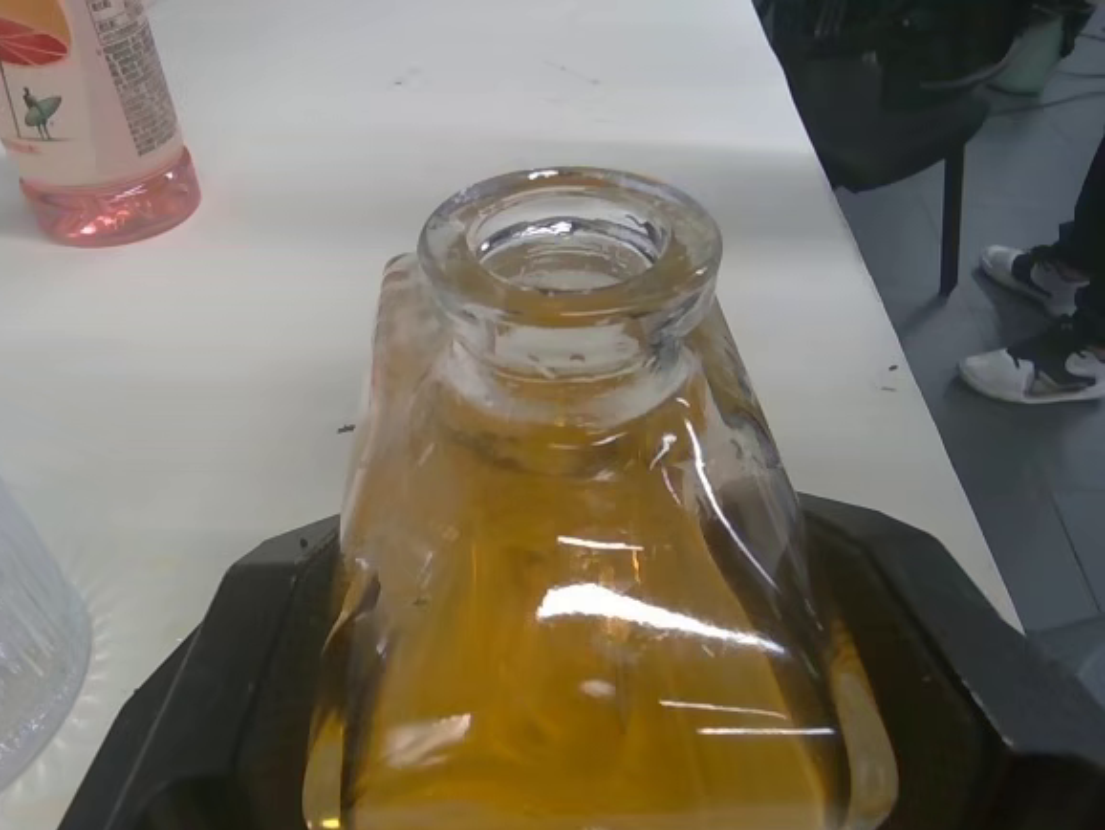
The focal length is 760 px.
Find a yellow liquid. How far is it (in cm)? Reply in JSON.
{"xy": [670, 683], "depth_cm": 6.9}
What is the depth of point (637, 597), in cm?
7.3
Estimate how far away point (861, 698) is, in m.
0.07
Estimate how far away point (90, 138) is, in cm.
25.1
